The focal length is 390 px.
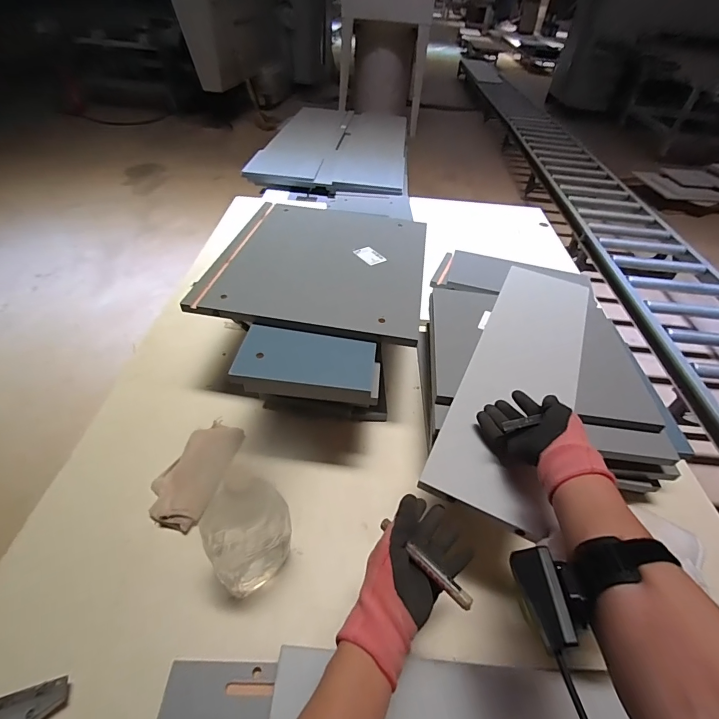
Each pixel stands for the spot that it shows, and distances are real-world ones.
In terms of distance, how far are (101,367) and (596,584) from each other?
194.3cm

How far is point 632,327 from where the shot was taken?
196.6 centimetres

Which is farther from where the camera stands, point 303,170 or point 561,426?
point 303,170

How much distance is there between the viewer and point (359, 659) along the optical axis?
1.014 feet

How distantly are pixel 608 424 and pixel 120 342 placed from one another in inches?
76.76

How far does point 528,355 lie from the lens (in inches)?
25.92

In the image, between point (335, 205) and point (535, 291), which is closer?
point (535, 291)

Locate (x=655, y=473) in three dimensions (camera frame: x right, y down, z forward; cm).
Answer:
(44.8, 17.3, 59.9)

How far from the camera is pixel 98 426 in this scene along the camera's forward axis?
0.64m

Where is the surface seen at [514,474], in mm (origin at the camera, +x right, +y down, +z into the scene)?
(186, 139, 475)

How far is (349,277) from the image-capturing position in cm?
72.6

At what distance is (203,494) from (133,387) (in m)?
0.28

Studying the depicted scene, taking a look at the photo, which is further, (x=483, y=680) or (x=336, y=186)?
(x=336, y=186)

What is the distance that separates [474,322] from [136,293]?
6.761ft

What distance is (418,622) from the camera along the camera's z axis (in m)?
0.36

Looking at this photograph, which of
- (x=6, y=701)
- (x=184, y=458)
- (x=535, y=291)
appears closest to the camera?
(x=6, y=701)

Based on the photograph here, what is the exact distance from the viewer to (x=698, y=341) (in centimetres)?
204.4

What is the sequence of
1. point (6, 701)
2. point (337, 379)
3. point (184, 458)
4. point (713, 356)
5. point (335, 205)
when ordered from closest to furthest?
point (6, 701) → point (184, 458) → point (337, 379) → point (335, 205) → point (713, 356)

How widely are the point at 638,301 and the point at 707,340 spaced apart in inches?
16.71

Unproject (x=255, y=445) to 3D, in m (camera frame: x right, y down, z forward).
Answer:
(-0.172, 0.142, 0.652)

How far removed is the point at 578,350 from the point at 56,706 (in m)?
0.82

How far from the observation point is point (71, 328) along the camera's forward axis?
1.86 metres

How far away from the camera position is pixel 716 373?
5.939 ft
